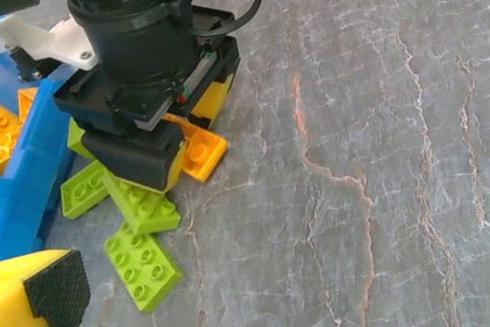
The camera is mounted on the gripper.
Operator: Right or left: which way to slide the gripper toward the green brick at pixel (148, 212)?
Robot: Confirmed: left.
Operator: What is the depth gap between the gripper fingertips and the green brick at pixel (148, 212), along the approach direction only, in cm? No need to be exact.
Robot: 17 cm.
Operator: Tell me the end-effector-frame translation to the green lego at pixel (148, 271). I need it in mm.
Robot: It's 103 mm left, 155 mm down and 148 mm forward in the gripper's frame.
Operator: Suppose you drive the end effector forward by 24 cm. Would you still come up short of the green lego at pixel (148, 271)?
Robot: No
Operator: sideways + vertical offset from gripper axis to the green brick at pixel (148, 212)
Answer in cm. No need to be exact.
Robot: Shift 11 cm left and 13 cm down.
